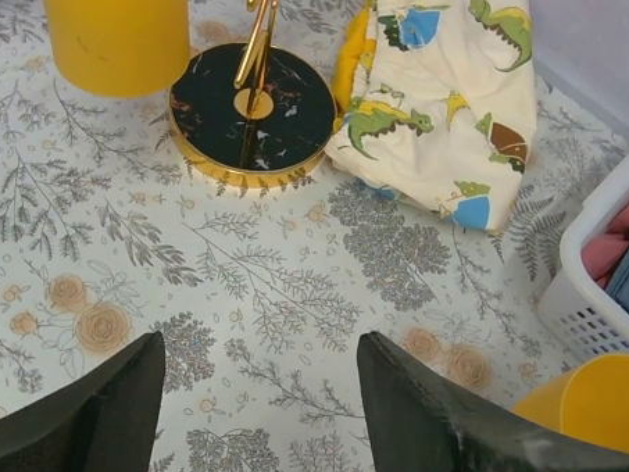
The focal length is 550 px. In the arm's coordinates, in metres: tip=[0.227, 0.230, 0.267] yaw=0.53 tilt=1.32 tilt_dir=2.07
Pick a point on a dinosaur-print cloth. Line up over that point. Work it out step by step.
Dinosaur-print cloth: at (436, 127)
Spot straight below the gripper: (221, 456)
Offset right in the picture ~ 0.175 m
Offset up in the picture ~ 0.269 m
Picture right, in the arm's axes = (cos(yaw), sin(yaw)) = (cos(0.53), sin(0.53)) = (0.863, 0.506)
Picture up, in the arm's axes = (-sin(yaw), cos(yaw)) = (-0.506, 0.863)
Move = offset right * picture right + offset up * picture up = 0.175 * (0.863, 0.506) + 0.269 * (-0.506, 0.863) = (0.015, 0.321) m
Goal = tip + move = (0.227, 0.230) + (0.015, 0.321) = (0.242, 0.551) m
Distance to move = sqrt(0.015**2 + 0.321**2) = 0.321 m
Lined up before moving (within 0.02 m)? 0.321 >= 0.02, so no
